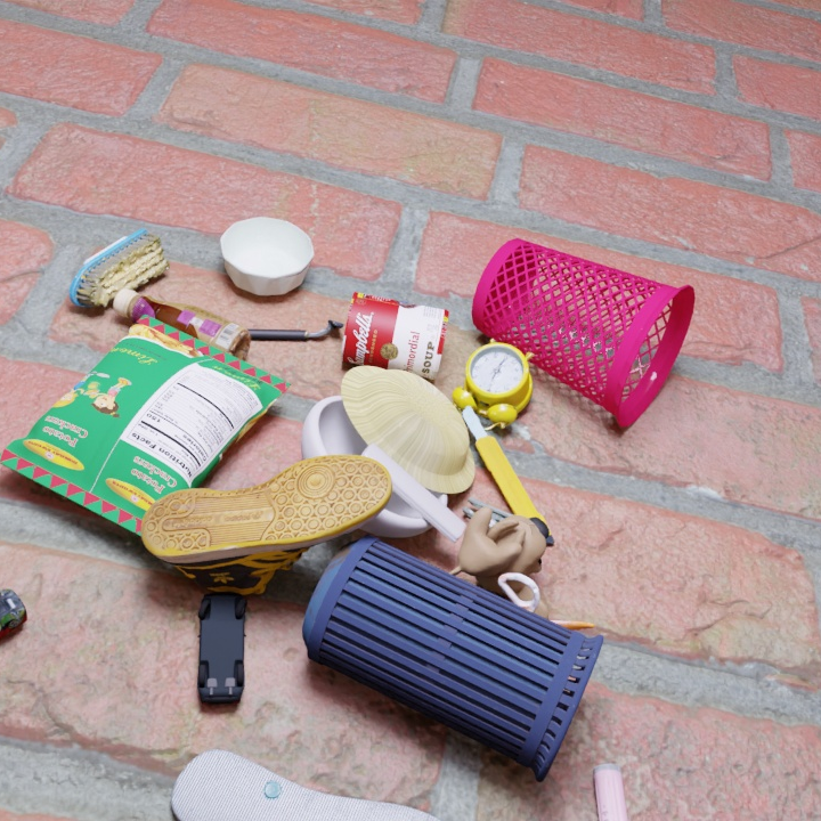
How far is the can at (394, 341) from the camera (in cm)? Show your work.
Edges: (343, 327), (443, 345)
Real size across the view ≈ 12.3 cm
Apparent size = sqrt((443 - 343)^2 + (345 - 327)^2) = 102 px
Focal length ≈ 1050 px
Distance from the camera = focal length * real size / apparent size = 1050 * 12.3 / 102 = 126.6 cm
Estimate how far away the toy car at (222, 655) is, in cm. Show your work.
Edges: (222, 593), (219, 704)
Real size across the view ≈ 10.4 cm
Apparent size = sqrt((222 - 219)^2 + (704 - 593)^2) = 111 px
Distance from the camera = focal length * real size / apparent size = 1050 * 10.4 / 111 = 98.4 cm
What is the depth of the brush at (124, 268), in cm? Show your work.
Edges: (68, 296), (161, 244)
Real size across the view ≈ 13.0 cm
Apparent size = sqrt((161 - 68)^2 + (296 - 244)^2) = 107 px
Distance from the camera = focal length * real size / apparent size = 1050 * 13.0 / 107 = 127.6 cm
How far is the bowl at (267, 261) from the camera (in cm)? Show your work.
Edges: (221, 254), (314, 254)
Real size across the view ≈ 11.8 cm
Apparent size = 314 - 221 = 93 px
Distance from the camera = focal length * real size / apparent size = 1050 * 11.8 / 93 = 133.2 cm
